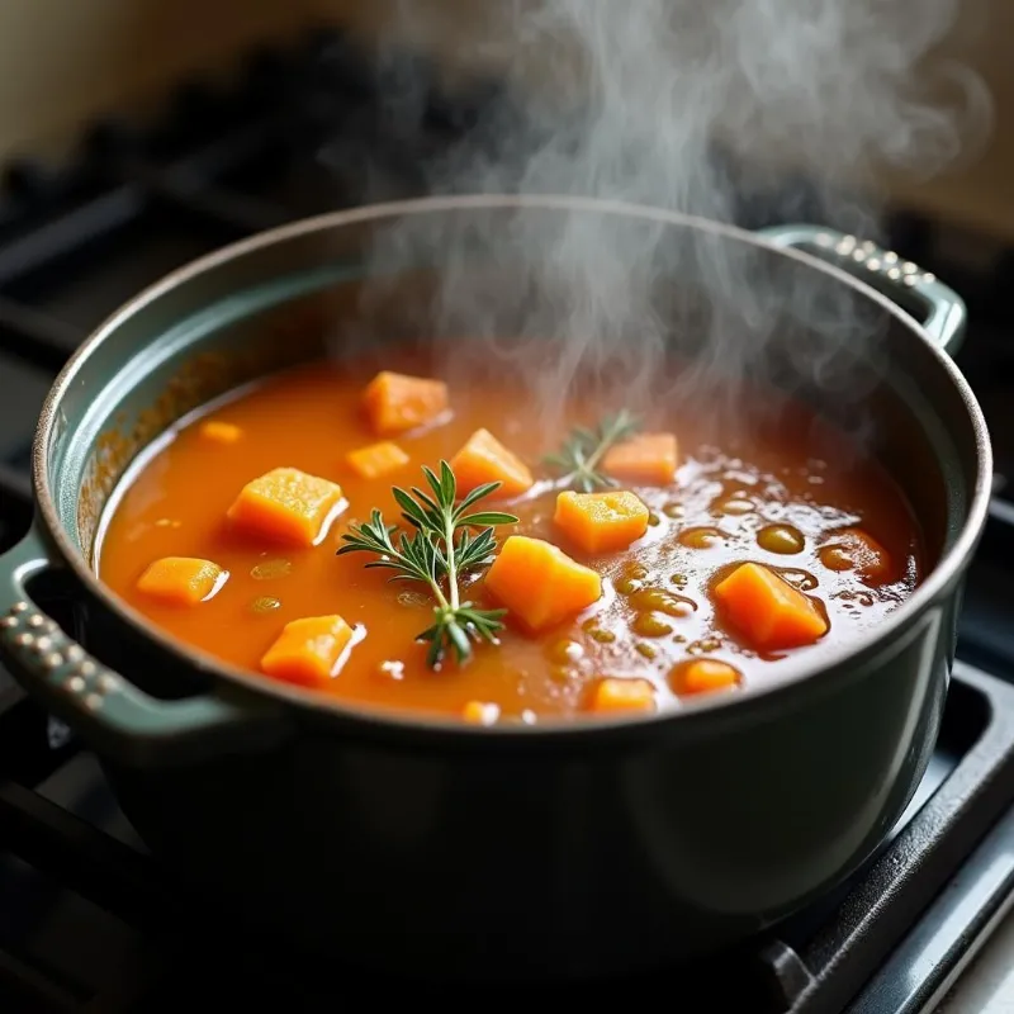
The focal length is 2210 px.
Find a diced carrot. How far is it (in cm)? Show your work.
Pixel: (540, 582)
Endpoints: (491, 567), (596, 601)
Size in pixels = √((596 − 491)² + (601 − 567)²) = 110 px
Physical size ≈ 3.0 cm
Distance from the camera = focal length × physical size / size in pixels = 2210 × 3.0 / 110 = 60.3 cm
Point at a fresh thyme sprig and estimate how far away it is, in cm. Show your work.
Pixel: (439, 558)
Endpoints: (423, 467), (467, 659)
Size in pixels = √((467 − 423)² + (659 − 467)²) = 197 px
Physical size ≈ 5.5 cm
Distance from the camera = focal length × physical size / size in pixels = 2210 × 5.5 / 197 = 61.7 cm
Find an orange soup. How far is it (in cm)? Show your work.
Pixel: (508, 563)
Endpoints: (103, 531), (920, 557)
Size in pixels = √((920 − 103)² + (557 − 531)²) = 817 px
Physical size ≈ 23.7 cm
Distance from the camera = focal length × physical size / size in pixels = 2210 × 23.7 / 817 = 64.1 cm
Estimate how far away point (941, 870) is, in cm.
61.1
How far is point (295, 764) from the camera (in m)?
0.515
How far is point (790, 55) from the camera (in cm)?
82.3
